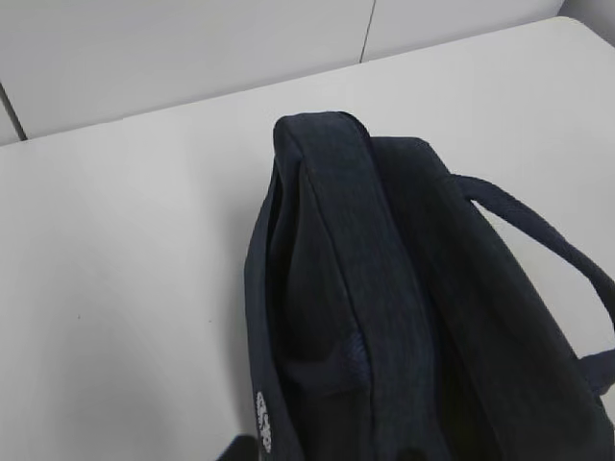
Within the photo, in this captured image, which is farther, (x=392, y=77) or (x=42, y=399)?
(x=392, y=77)

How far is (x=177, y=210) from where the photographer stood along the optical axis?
0.448m

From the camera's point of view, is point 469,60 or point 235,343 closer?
point 235,343

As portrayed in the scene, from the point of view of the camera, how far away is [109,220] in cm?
43.7

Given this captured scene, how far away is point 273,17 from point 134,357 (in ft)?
1.178

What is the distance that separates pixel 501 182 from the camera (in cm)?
50.6

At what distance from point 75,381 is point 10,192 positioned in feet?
0.643

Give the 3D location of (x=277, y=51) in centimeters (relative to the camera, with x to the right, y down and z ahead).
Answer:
(-3.5, -18.6, 53.9)

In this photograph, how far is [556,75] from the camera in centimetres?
61.0

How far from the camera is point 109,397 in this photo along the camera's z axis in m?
0.358

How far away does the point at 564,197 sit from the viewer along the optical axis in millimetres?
505

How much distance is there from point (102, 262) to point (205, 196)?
0.109 metres

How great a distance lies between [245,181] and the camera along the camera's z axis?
47.5 centimetres

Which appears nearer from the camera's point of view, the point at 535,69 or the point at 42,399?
the point at 42,399

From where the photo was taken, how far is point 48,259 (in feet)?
1.349

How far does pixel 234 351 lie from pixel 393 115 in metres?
0.321

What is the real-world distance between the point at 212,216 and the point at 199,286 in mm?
72

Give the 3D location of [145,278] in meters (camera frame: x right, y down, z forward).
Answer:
(-0.140, 0.054, 0.410)

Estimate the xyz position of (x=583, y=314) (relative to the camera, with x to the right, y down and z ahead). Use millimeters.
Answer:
(251, 90, 433)

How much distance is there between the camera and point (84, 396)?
1.171 ft

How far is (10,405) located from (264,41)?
40.9cm
